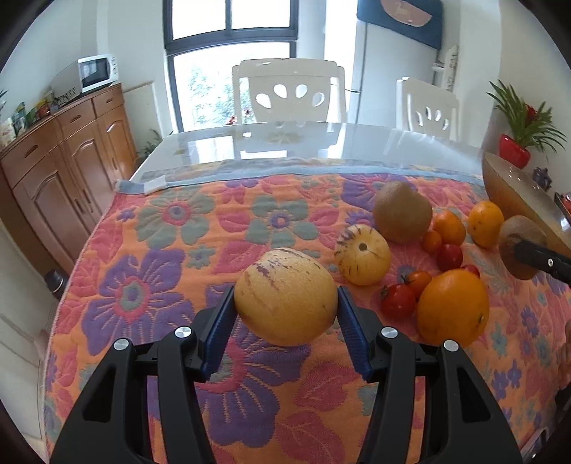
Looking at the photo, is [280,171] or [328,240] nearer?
[328,240]

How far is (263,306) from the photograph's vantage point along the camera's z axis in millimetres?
94

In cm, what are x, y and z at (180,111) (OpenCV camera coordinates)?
(-87.5, -102.7, 146.3)

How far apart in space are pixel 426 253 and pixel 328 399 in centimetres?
16.2

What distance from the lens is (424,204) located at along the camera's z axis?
0.175 meters

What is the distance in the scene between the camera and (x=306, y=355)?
126 mm

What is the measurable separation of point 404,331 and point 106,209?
0.352 metres

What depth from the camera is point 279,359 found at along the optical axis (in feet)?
0.406

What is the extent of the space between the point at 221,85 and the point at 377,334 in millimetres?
1905

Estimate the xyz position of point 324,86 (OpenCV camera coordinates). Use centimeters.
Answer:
(12.4, -48.4, 58.8)

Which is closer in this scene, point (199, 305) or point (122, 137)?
point (199, 305)

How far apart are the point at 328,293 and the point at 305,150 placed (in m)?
0.312

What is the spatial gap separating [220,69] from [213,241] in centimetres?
176.6

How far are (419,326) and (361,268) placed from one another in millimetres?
60

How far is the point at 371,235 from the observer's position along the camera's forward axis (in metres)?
0.151

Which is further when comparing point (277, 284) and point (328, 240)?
point (328, 240)

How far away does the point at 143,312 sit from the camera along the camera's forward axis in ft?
0.457

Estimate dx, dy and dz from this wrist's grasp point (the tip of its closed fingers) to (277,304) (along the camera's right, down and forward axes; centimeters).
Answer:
(-0.3, -0.5, -3.7)

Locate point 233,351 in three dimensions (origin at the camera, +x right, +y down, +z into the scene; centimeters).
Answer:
(-3.4, 7.5, 12.6)

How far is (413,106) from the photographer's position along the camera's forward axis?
571 mm

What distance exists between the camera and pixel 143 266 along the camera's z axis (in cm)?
17.0

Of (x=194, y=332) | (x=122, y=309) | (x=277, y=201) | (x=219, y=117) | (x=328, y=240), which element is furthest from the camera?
(x=219, y=117)

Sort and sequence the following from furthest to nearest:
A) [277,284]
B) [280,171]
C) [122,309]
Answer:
[280,171]
[122,309]
[277,284]

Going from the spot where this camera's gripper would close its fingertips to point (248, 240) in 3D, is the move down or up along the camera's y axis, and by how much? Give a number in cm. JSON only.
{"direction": "up", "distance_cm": 3.0}

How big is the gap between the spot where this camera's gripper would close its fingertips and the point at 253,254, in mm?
64

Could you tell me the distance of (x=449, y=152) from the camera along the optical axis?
443 mm

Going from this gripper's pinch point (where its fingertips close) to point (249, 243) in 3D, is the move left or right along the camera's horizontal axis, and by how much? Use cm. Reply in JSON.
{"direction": "left", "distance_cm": 3.2}
